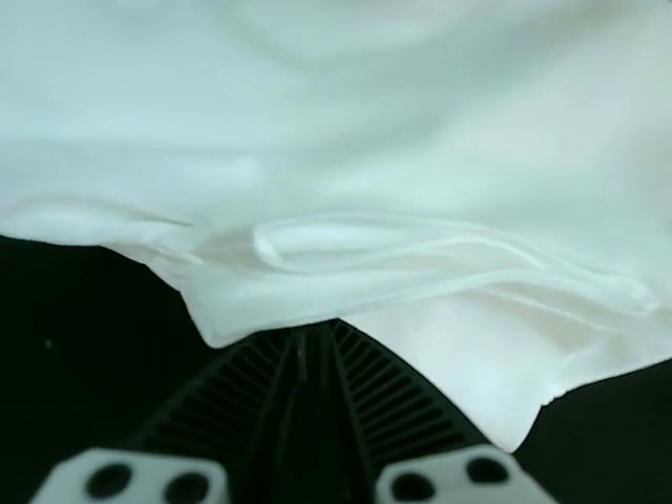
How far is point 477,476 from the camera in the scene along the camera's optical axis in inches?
3.04

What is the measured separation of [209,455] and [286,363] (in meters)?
0.029

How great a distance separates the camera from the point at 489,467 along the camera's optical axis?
0.257 ft

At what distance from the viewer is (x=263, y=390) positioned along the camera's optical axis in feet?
0.318

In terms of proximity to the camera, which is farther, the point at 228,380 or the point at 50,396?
the point at 50,396

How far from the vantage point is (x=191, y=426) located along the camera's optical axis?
87mm

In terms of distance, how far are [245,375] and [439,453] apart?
42 millimetres

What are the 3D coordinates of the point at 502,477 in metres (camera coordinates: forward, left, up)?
(0.076, -0.027, -0.037)

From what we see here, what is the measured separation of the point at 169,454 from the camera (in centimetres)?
8.0

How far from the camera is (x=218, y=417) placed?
0.089 metres

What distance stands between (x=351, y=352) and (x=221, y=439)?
36 mm

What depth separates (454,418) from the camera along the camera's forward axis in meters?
0.089

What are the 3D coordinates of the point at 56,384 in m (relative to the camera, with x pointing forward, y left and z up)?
(0.185, 0.106, -0.054)

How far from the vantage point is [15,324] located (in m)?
0.175

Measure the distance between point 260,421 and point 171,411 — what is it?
0.056ft

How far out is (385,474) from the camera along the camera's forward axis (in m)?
0.075

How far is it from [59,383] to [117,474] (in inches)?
5.20

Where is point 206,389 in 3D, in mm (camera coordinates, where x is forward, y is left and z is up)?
(96, 25, -29)

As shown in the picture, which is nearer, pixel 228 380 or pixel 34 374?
pixel 228 380

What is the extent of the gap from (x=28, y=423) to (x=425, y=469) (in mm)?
185
